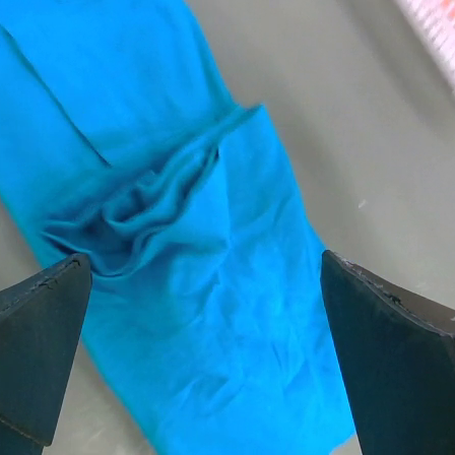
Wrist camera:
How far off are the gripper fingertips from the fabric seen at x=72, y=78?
14.3 centimetres in a straight line.
